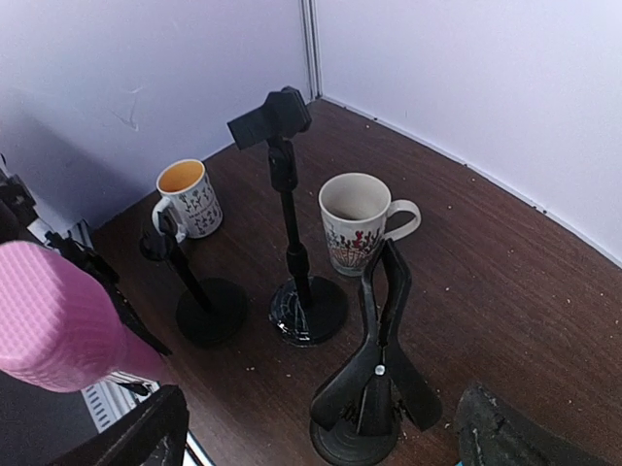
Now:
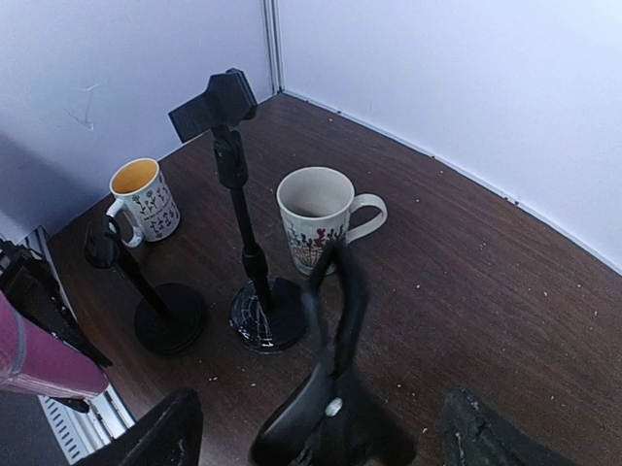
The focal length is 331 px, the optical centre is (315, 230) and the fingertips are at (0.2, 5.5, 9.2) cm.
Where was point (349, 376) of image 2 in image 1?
[393, 345]
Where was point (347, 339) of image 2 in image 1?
[393, 316]
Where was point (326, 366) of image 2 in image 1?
[375, 336]
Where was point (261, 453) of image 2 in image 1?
[323, 406]
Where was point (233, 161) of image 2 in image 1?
[286, 168]
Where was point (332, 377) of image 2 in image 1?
[380, 345]
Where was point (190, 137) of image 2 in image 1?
[246, 146]
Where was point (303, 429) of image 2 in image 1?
[355, 386]
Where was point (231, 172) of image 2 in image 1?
[284, 177]
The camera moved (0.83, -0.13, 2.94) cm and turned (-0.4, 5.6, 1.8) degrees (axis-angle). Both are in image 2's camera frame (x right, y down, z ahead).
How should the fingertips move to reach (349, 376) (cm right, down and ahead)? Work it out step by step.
Match in image 1: (393, 345)
Lens distortion: small
Without the rotation = (393, 345) rotated by (0.4, -5.6, -1.8) degrees = (363, 338)
Shift in y = 338 - 376 = -38 px
Pixels from centre = 338 - 230 = 108 px
Depth = (focal length × move down - pixels from centre × move ahead) / shift = (331 × (-0.13) - 108 × 2.94) / (-38) = (-43.03 - 317.52) / (-38) = -360.55 / (-38) = 9.5 cm
Right of the camera ≈ 1.0 cm
Down from the camera ≈ 4.5 cm
Offset = (right, down, depth) - fingertips = (1.0, 4.5, 9.5) - (0.2, 5.5, 9.2) = (0.8, -1.0, 0.3) cm
Would the fingertips close on that exact spot? maybe
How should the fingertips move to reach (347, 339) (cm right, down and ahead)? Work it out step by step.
Match in image 1: (393, 316)
Lens distortion: small
Without the rotation = (393, 316) rotated by (0.4, -5.6, -1.8) degrees = (362, 310)
Shift in y = 310 - 339 = -29 px
Pixels from centre = 310 - 230 = 80 px
Depth = (focal length × move down - pixels from centre × move ahead) / shift = (331 × (-0.13) - 80 × 2.94) / (-29) = (-43.03 - 235.2) / (-29) = -278.23 / (-29) = 9.6 cm
Right of the camera ≈ 1.0 cm
Down from the camera ≈ 3.3 cm
Offset = (right, down, depth) - fingertips = (1.0, 3.3, 9.6) - (0.2, 5.5, 9.2) = (0.8, -2.2, 0.4) cm
Would the fingertips close on that exact spot? no
